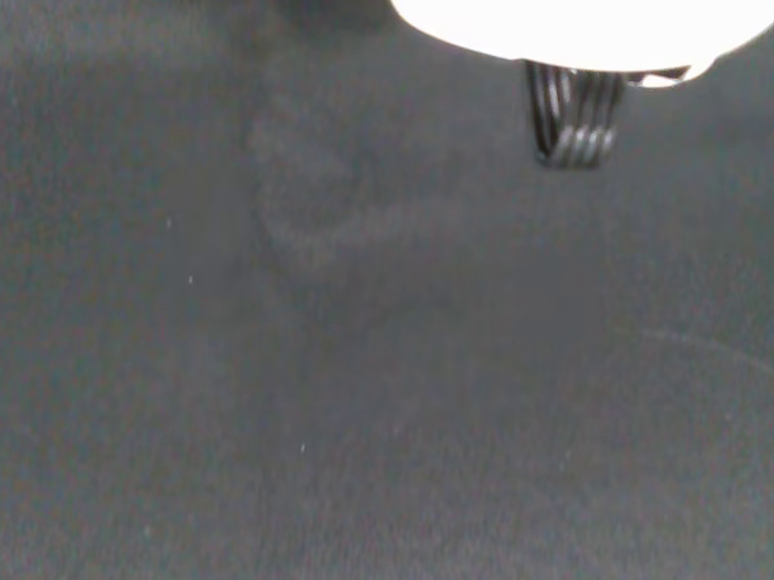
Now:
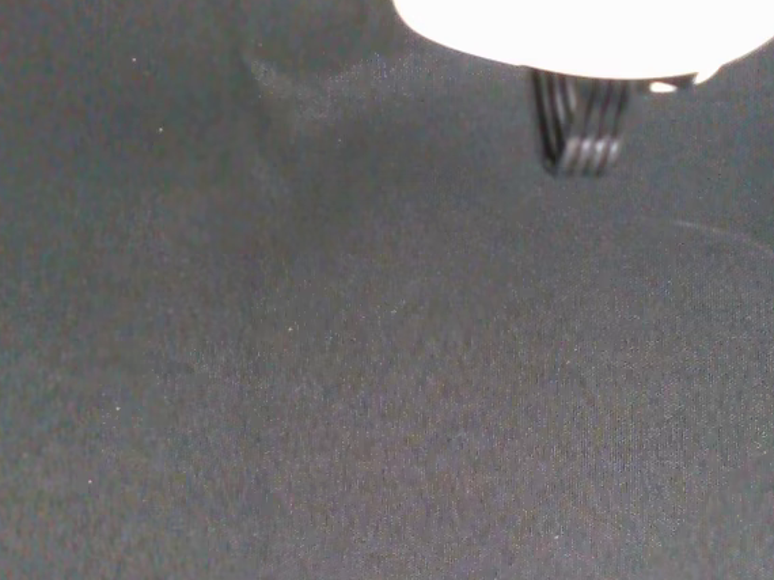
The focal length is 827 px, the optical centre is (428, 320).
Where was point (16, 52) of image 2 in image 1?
[71, 223]
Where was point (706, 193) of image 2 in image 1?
[674, 305]
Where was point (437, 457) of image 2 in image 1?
[446, 568]
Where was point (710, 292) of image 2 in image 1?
[689, 395]
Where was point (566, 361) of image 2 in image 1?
[561, 468]
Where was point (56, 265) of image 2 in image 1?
[98, 403]
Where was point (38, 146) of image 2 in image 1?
[87, 300]
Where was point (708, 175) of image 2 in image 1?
[673, 289]
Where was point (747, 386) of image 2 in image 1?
[736, 484]
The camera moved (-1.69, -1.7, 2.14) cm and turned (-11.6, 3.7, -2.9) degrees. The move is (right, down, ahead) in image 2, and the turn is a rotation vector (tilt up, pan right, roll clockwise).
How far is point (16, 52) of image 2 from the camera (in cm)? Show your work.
In image 1: (71, 223)
Lens distortion: small
Corrected for the turn = (71, 223) rotated by (11.6, -3.7, 2.9) degrees = (-4, 19)
Shift in y = 19 − 52 = -33 px
Pixels from centre = 19 − 320 = -301 px
Depth = (focal length × move down − pixels from centre × move ahead) / shift = (827 × (-1.7) − (-301) × 2.14) / (-33) = (-1405.9 − (-644.14)) / (-33) = -761.76 / (-33) = 23.1 cm
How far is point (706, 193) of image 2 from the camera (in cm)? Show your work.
In image 1: (674, 305)
Lens distortion: small
Corrected for the turn = (674, 305) rotated by (11.6, -3.7, 2.9) degrees = (626, 148)
Shift in x = 626 − 706 = -80 px
Pixels from centre = 626 − 428 = 198 px
Depth = (focal length × move right − pixels from centre × move ahead) / shift = (827 × (-1.69) − 198 × 2.14) / (-80) = (-1397.63 − 423.72) / (-80) = -1821.35 / (-80) = 22.8 cm
